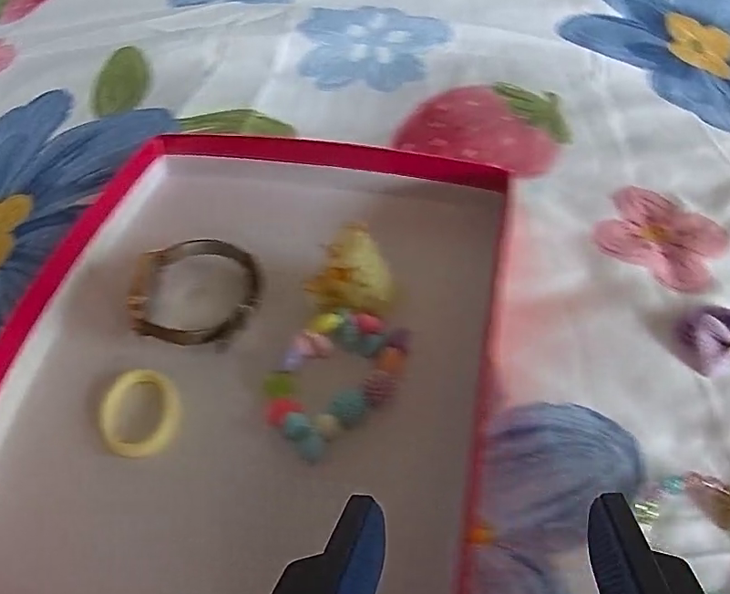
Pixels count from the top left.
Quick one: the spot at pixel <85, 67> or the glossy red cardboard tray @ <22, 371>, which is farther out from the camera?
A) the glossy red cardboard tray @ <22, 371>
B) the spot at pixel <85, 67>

B

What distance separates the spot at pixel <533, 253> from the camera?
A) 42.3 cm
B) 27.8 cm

B

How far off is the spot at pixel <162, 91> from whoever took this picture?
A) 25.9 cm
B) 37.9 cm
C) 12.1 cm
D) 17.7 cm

B

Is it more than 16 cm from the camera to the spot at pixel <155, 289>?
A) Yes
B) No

A

